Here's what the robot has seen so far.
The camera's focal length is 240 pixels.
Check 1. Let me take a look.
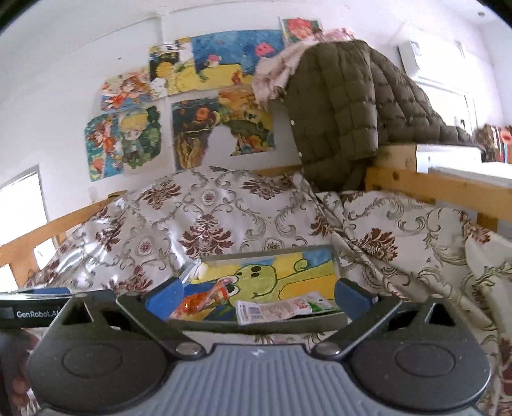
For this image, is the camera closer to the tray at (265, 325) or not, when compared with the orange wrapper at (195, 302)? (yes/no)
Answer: Yes.
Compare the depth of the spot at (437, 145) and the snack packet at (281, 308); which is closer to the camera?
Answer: The snack packet at (281, 308) is closest.
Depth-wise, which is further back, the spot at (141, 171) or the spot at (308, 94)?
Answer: The spot at (141, 171), by depth.
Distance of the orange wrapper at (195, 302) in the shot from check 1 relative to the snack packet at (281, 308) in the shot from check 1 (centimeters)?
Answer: My estimate is 15.8cm.
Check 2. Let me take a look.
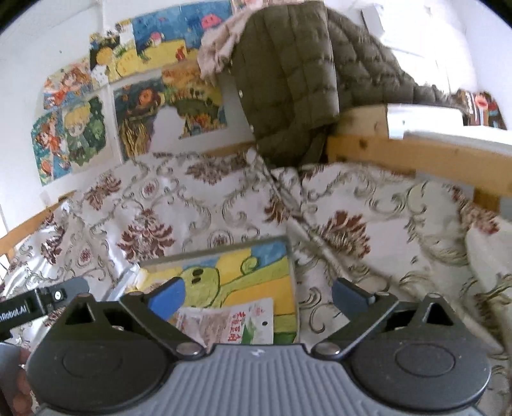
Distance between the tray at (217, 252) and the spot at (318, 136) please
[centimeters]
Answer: 43.3cm
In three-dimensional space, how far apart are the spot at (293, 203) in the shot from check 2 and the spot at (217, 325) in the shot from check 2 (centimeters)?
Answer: It comes to 36.3cm.
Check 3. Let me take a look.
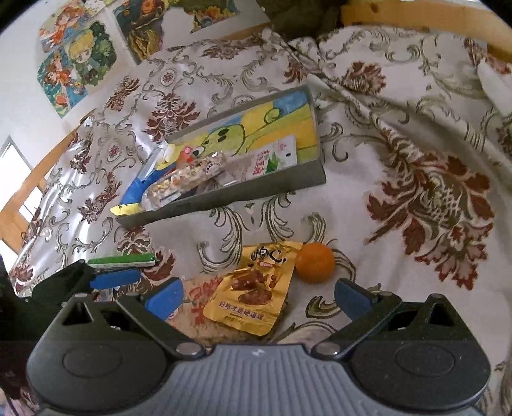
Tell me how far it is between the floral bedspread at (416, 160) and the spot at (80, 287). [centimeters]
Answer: Just about 34.7cm.
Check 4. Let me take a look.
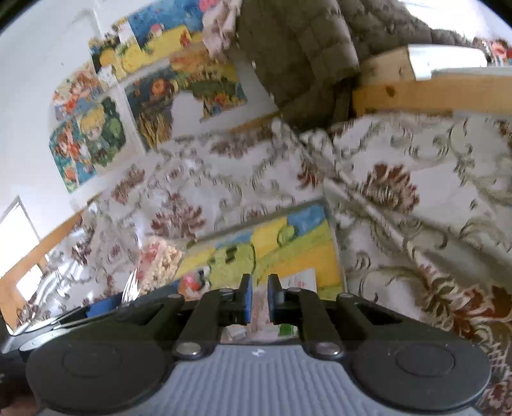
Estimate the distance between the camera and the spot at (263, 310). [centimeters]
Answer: About 26.9cm.
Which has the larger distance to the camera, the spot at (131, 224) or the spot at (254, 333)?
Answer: The spot at (131, 224).
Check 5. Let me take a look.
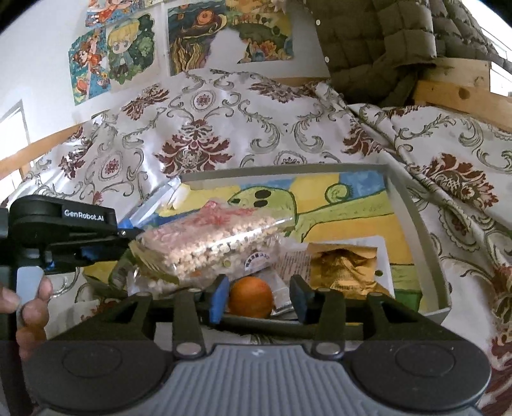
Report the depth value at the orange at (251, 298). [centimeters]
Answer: Roughly 15.0cm.
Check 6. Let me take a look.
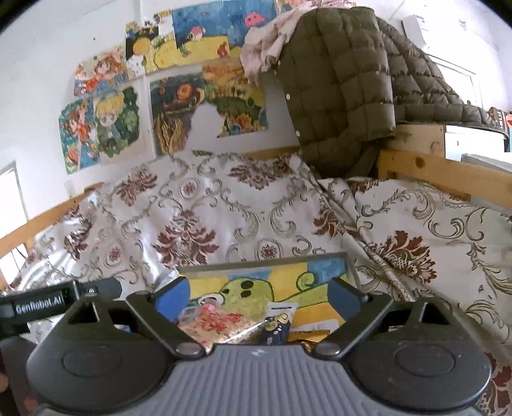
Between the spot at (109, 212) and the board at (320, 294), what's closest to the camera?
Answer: Closer: the board at (320, 294)
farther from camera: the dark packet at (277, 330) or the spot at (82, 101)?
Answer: Farther: the spot at (82, 101)
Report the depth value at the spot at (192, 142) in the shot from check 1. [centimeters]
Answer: Roughly 117.2cm.
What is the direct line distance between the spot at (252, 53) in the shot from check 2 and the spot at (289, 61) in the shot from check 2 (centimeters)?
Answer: 17.0cm or so.
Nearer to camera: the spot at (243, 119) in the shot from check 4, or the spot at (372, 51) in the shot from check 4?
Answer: The spot at (372, 51) in the shot from check 4 sits closer.
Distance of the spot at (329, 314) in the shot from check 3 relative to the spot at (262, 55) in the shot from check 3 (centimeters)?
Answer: About 68.7cm.
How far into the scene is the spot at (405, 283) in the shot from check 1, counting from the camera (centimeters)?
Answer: The spot at (405, 283) in the shot from check 1 sits about 35.3cm away.
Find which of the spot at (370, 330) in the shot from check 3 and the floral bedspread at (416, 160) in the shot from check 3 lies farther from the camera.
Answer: Farther: the floral bedspread at (416, 160) in the shot from check 3
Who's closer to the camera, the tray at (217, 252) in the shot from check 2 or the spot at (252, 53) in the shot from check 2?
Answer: Closer: the tray at (217, 252) in the shot from check 2
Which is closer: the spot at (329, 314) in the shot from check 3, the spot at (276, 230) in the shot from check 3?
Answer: The spot at (329, 314) in the shot from check 3 is closest.
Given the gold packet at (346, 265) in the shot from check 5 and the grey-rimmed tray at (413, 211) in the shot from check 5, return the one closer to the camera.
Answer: The gold packet is the nearer one.
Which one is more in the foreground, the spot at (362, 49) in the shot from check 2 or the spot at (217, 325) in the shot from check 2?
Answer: That's the spot at (217, 325) in the shot from check 2.
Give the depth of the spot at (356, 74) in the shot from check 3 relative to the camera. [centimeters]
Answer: Maybe 32.7cm.
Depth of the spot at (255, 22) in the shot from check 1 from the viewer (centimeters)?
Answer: It's about 102.3cm away.
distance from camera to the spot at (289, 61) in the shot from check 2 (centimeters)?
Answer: Around 57.9cm.
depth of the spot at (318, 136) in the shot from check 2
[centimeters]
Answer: It's 64.3cm away.
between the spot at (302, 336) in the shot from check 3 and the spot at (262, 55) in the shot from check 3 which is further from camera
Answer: That's the spot at (262, 55) in the shot from check 3.
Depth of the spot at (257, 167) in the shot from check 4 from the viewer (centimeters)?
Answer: Depth: 60.0cm.
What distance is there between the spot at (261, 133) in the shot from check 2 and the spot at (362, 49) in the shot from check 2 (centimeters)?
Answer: My estimate is 49.0cm.
